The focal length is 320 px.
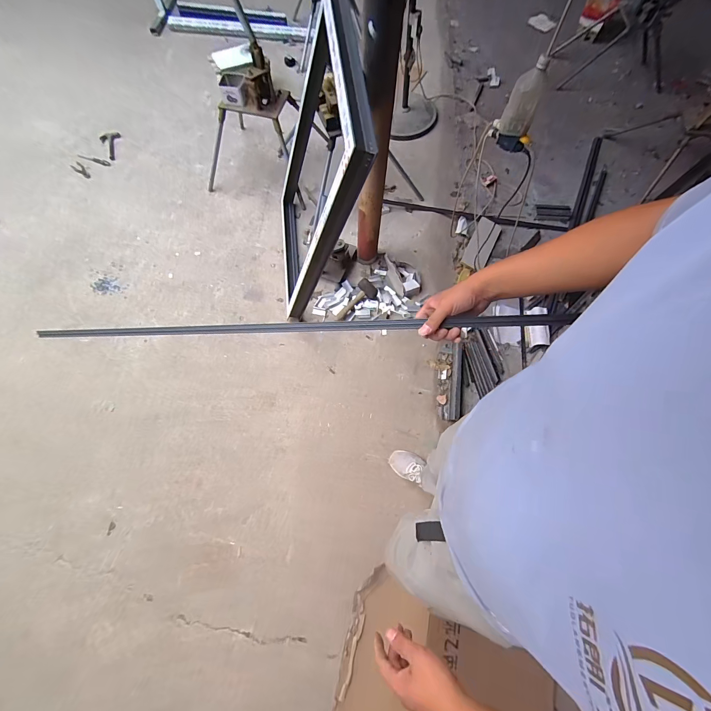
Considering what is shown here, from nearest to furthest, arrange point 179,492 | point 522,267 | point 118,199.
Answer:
point 522,267
point 179,492
point 118,199

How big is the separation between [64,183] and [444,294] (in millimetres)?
2468

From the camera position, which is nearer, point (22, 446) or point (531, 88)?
point (531, 88)

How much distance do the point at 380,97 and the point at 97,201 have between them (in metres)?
1.79

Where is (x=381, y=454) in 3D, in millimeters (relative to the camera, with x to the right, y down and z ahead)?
(116, 438, 1415)

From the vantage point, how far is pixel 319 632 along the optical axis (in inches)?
47.01

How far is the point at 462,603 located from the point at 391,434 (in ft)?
3.03

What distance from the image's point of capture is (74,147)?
196.1 cm

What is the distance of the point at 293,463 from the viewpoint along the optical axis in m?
1.41

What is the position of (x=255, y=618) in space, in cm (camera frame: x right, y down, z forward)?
(-38.5, 101.0, 122.3)

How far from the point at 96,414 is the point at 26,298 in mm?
795

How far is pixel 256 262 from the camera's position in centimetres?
174.9

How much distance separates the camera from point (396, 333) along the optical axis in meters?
1.60

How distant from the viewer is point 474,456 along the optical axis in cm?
35.6

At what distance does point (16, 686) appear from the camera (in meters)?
1.18

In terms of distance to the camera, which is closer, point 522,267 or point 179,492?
point 522,267

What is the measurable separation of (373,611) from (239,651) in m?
0.53

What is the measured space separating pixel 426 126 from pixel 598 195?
1224mm

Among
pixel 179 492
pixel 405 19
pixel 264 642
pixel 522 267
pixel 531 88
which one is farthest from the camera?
pixel 405 19

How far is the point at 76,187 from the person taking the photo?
6.171 feet

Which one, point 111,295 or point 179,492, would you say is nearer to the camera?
point 179,492

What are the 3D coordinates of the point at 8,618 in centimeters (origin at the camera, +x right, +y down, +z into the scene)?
(-132.9, 100.6, 122.0)

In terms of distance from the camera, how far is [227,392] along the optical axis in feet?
4.98
